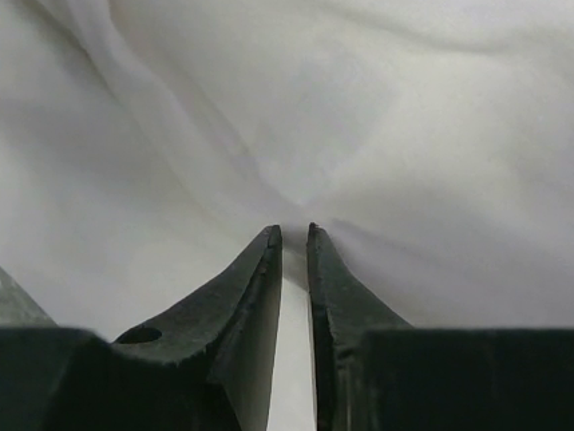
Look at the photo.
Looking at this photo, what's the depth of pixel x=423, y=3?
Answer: 13.1 centimetres
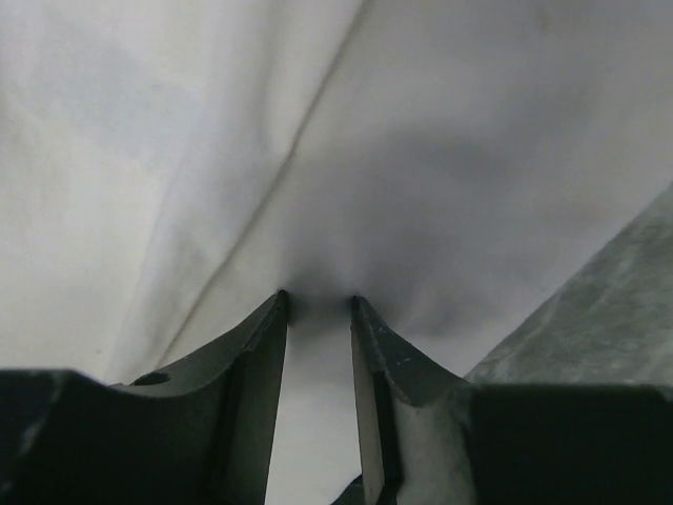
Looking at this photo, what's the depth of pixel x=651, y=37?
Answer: 10.7 centimetres
